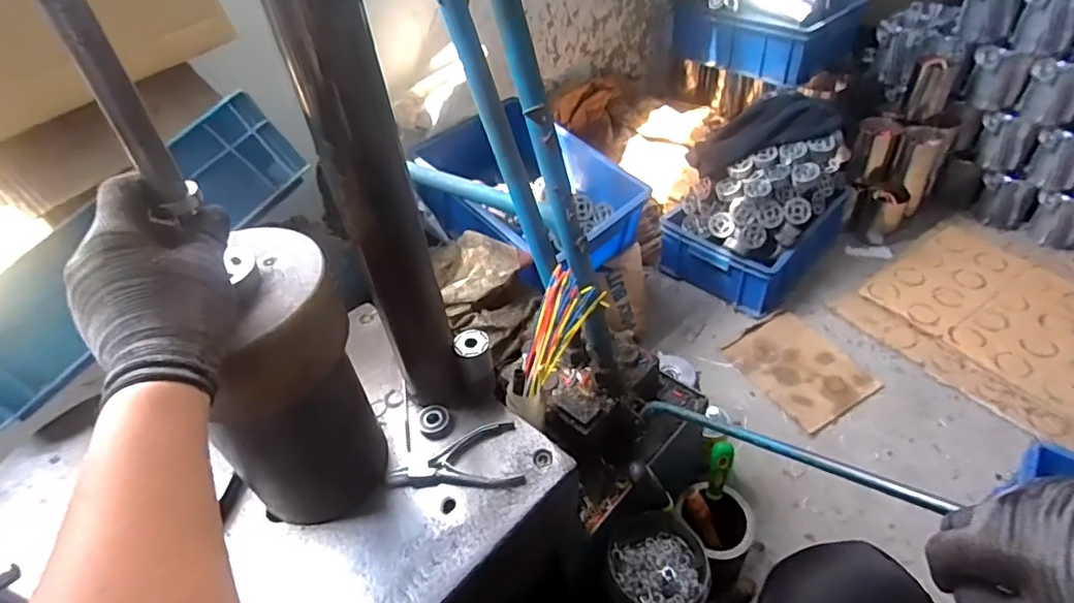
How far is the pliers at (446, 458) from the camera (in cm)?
58.5
